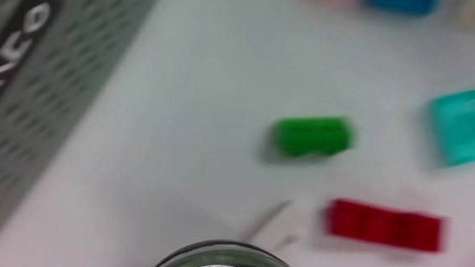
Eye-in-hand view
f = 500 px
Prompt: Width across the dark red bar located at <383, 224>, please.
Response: 16 millimetres

